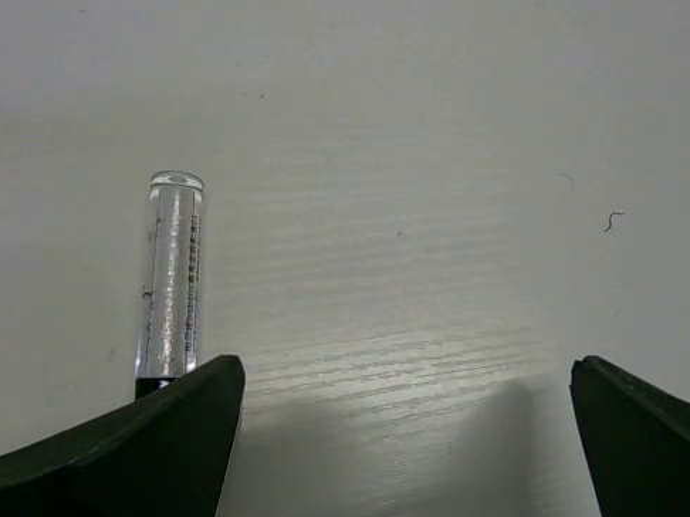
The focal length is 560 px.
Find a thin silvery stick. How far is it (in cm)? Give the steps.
Position in the image: (173, 276)
Opposite edges: (144, 282), (200, 286)
Apparent size = sqrt((200 - 144)**2 + (286 - 282)**2) = 56 px
Physical size ~ 1.5 cm
Depth = focal length * physical size / apparent size = 560 * 1.5 / 56 = 15.0 cm
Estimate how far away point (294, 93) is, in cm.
17.7
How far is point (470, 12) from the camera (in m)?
0.201
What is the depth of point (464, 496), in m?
0.157
